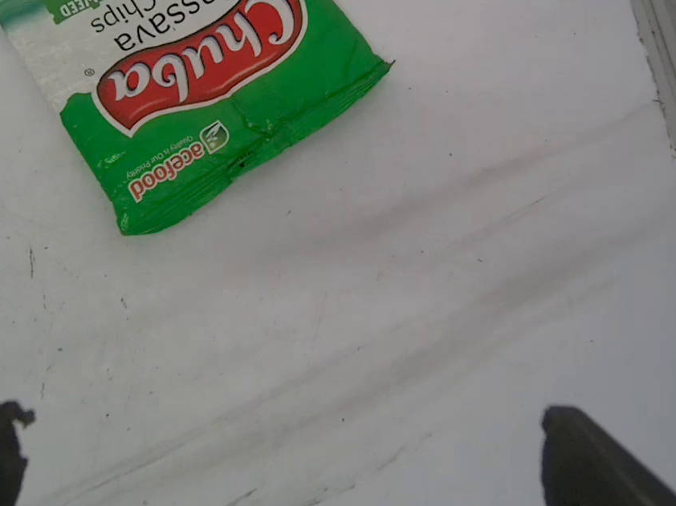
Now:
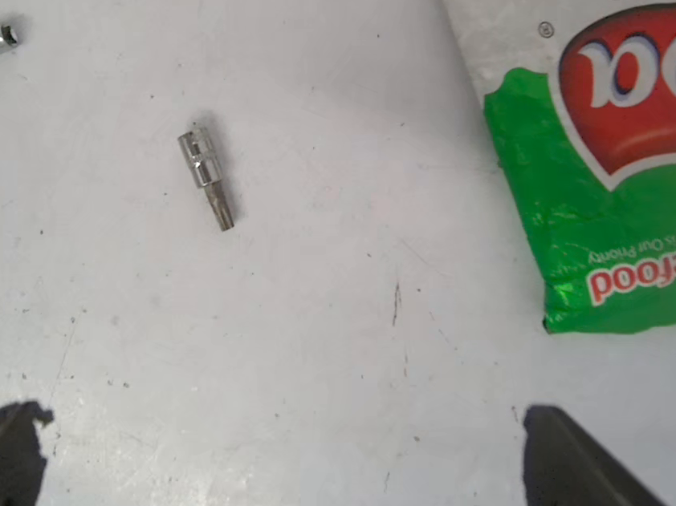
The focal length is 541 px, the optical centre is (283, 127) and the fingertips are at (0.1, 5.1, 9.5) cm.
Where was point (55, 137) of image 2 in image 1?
out of view
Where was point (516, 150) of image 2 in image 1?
[82, 135]
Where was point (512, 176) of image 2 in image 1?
[82, 150]
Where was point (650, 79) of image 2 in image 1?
[146, 80]
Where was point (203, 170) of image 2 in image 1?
out of view
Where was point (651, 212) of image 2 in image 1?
[155, 141]
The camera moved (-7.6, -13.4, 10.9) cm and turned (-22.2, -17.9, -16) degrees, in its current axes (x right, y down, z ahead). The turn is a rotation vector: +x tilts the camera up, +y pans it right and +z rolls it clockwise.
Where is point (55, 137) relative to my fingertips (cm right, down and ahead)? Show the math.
Same point in image 1: out of view, so can't triangulate
Depth ≈ 21.6 cm
Right of the camera = (x - centre x) × depth / focal length = (55 - 283) × 21.6 / 541 = -9.1 cm
Down from the camera = (y - centre y) × depth / focal length = (137 - 127) × 21.6 / 541 = 0.4 cm
From the fingertips = (right, down, depth) - fingertips = (-9.1, 0.4, 21.6) - (0.1, 5.1, 9.5) = (-9.2, -4.7, 12.1) cm
Between the fingers? no
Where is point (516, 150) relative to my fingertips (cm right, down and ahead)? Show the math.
Same point in image 1: (82, 135)
Lens distortion: small
Corrected for the turn = (82, 135) rotated by (22.2, 17.9, 16) degrees = (286, -112)
Shift in y = -112 - 150 = -262 px
Pixels from centre = -112 - 127 = -239 px
Depth = (focal length × move down - pixels from centre × move ahead) / shift = (541 × (-13.4) - (-239) × 10.9) / (-262) = (-7249.4 - (-2605.1)) / (-262) = -4644.3 / (-262) = 17.7 cm
Right of the camera = (x - centre x) × depth / focal length = (516 - 283) × 17.7 / 541 = 7.6 cm
Down from the camera = (y - centre y) × depth / focal length = (150 - 127) × 17.7 / 541 = 0.8 cm
From the fingertips = (right, down, depth) - fingertips = (7.6, 0.8, 17.7) - (0.1, 5.1, 9.5) = (7.5, -4.3, 8.2) cm
Between the fingers? no
